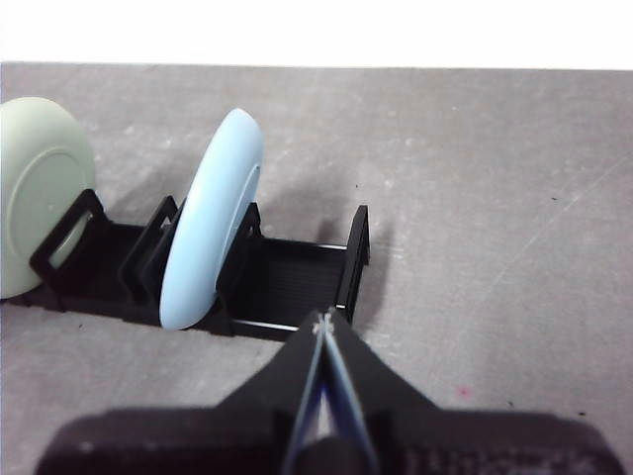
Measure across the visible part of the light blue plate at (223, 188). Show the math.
Actual size ≈ 18.0 cm
Edge pixels: (170, 328), (251, 117)
Size in the image = sqrt((251 - 170)^2 + (328 - 117)^2) = 226 px
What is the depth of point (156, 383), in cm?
40.6
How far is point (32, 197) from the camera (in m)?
0.405
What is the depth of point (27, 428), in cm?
38.8
